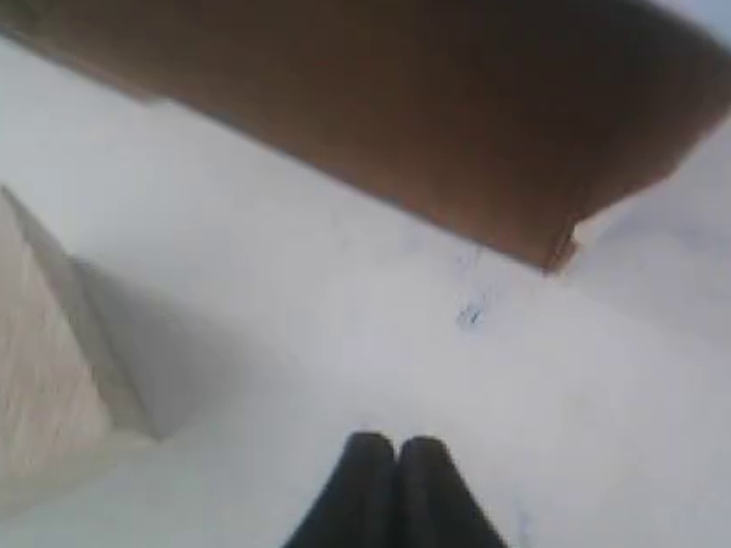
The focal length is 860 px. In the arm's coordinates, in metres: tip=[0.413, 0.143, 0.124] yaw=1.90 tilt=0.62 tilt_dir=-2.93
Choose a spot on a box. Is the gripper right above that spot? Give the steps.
Box: pixel (501, 106)
Spot straight below the gripper: (347, 502)
Error right in the picture ≈ 0.043 m
Error up in the picture ≈ 0.116 m
Picture right, in the arm's axes = (cos(yaw), sin(yaw)) = (cos(1.90), sin(1.90)) = (-0.323, 0.946)
Picture up, in the arm's axes = (-sin(yaw), cos(yaw)) = (-0.946, -0.323)
Move = error right * picture right + error up * picture up = 0.043 * (-0.323, 0.946) + 0.116 * (-0.946, -0.323) = (-0.124, 0.003) m
Goal = tip + move = (0.413, 0.143) + (-0.124, 0.003) = (0.289, 0.146) m
Length of the move = sqrt((-0.124)^2 + 0.003^2) = 0.124 m
Lined up (within 0.02 m)? 0.124 >= 0.02, so no
